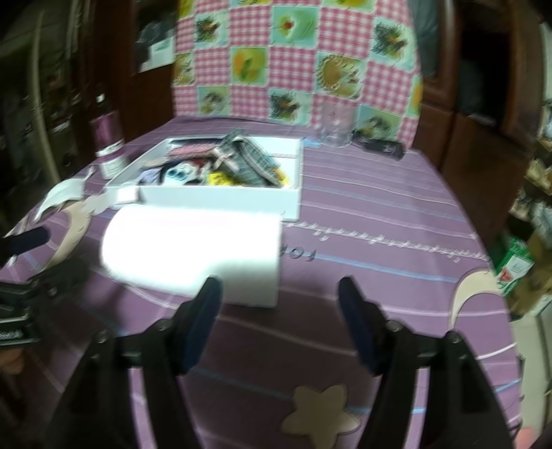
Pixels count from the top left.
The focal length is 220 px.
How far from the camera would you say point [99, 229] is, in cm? 22.8
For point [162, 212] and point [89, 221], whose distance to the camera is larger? point [89, 221]
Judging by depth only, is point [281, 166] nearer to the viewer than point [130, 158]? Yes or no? yes
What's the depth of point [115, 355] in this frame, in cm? 5.3
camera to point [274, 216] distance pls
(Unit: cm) 15.2
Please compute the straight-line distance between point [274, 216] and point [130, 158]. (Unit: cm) 45.8
